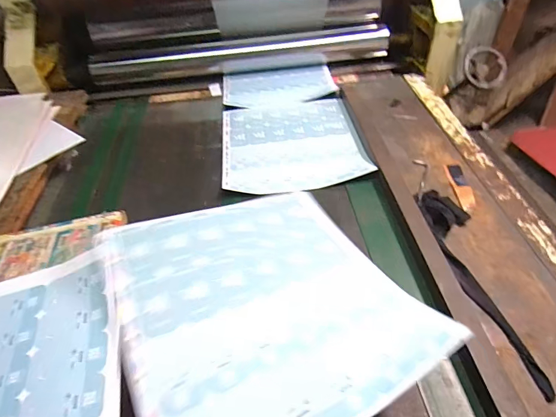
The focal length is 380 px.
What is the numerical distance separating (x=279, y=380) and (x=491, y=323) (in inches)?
14.77

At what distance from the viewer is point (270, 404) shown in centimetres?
41.0

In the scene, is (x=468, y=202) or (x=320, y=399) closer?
(x=320, y=399)

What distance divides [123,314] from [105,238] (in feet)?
0.422

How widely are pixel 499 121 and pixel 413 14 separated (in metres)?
1.451

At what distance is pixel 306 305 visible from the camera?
52.1 cm

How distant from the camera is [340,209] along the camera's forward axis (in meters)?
0.816

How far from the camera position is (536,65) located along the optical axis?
222.4 centimetres

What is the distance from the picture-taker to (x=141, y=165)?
0.965 m

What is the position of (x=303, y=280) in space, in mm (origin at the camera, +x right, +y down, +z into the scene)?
(38, 108, 559)

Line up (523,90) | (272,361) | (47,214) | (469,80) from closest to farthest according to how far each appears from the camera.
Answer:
1. (272,361)
2. (47,214)
3. (469,80)
4. (523,90)

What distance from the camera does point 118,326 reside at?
0.485 m

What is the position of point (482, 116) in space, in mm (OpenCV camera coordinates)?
(1269, -570, 2328)

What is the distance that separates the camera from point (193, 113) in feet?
3.688

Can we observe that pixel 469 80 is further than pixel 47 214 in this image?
Yes

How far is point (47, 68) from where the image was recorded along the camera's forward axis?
114.4 centimetres

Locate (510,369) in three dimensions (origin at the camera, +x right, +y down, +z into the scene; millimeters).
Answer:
(341, 236, 549)

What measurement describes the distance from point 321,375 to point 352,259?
0.197 meters

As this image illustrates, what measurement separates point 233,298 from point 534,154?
2.482 meters

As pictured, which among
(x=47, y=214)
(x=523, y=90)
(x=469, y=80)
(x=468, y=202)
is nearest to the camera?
(x=468, y=202)

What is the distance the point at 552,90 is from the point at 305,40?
5.641ft

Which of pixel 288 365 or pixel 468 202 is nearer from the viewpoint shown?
pixel 288 365

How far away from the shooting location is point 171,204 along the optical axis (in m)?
0.839
